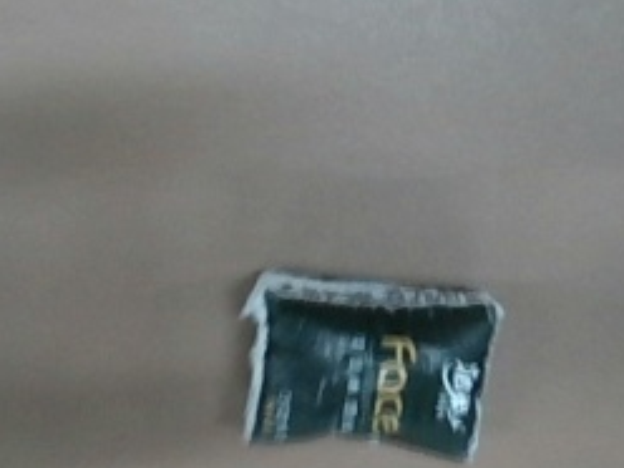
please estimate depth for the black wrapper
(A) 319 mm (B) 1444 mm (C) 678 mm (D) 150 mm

A

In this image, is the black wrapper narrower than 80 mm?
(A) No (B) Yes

B

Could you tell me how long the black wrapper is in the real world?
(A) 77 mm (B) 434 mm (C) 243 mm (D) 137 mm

A

